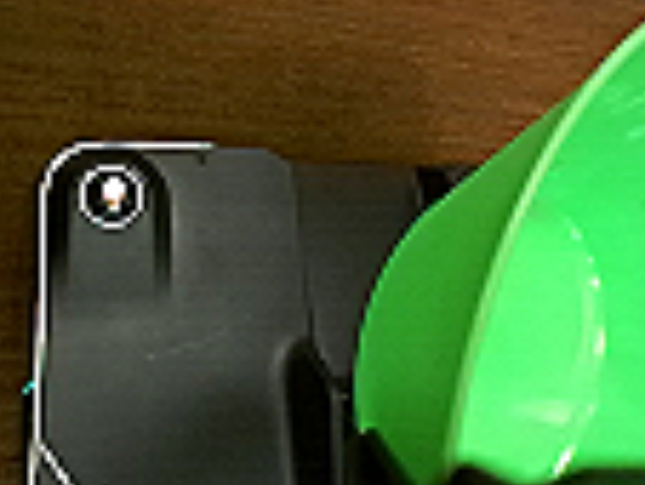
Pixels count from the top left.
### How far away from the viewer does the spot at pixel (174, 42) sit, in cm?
76.6 centimetres

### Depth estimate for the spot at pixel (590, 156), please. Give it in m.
0.157 metres

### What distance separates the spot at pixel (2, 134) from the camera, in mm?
670 millimetres

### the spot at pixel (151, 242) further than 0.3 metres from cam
Yep

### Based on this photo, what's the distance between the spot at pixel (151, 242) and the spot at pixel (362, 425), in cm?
34.7 centimetres

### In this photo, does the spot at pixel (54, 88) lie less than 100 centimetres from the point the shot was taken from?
Yep

